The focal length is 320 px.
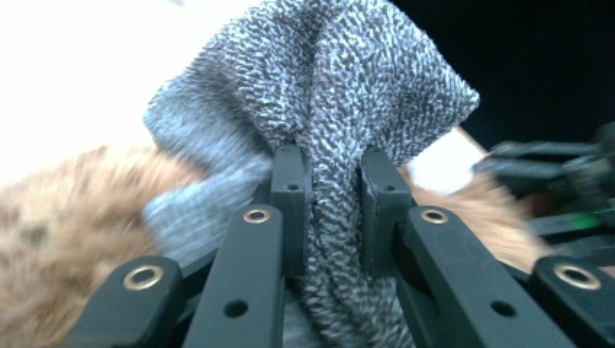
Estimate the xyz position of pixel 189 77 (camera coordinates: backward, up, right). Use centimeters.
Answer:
(-12.3, 3.8, -4.6)

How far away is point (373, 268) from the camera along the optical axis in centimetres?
8.8

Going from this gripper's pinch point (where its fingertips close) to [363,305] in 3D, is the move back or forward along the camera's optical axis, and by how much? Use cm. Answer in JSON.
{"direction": "back", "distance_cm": 2.0}

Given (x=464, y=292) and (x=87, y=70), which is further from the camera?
(x=87, y=70)

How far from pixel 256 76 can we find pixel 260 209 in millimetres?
51

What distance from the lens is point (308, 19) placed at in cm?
10.5

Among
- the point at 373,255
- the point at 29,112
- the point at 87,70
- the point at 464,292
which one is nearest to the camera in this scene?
the point at 464,292

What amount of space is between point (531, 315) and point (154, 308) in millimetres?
62

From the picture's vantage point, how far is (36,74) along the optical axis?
8.91 inches

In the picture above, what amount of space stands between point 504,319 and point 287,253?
0.172 ft

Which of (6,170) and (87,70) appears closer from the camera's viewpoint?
(6,170)

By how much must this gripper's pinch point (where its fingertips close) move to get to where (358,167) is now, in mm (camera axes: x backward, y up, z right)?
(14, 4, 6)

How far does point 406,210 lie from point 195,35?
1.052 feet

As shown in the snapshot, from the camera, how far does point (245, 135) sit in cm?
12.0

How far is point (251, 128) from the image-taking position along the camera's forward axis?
12.0cm

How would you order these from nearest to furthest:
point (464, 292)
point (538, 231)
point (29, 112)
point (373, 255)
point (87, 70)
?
point (464, 292) < point (373, 255) < point (538, 231) < point (29, 112) < point (87, 70)

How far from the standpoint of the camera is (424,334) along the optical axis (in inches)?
2.50

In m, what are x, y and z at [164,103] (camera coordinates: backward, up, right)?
(-0.126, 0.028, -0.058)

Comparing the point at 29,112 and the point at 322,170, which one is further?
the point at 29,112

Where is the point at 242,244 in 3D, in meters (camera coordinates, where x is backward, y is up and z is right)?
(-0.067, -0.015, -0.014)

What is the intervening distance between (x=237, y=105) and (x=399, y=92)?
0.197ft

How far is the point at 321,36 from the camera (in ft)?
0.333

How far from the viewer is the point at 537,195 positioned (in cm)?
20.6

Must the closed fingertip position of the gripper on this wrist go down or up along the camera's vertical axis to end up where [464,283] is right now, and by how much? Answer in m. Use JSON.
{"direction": "down", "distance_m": 0.018}

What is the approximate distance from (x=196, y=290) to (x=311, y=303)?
37 mm

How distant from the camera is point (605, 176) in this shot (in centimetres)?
18.2

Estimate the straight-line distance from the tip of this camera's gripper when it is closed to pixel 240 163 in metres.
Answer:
0.035
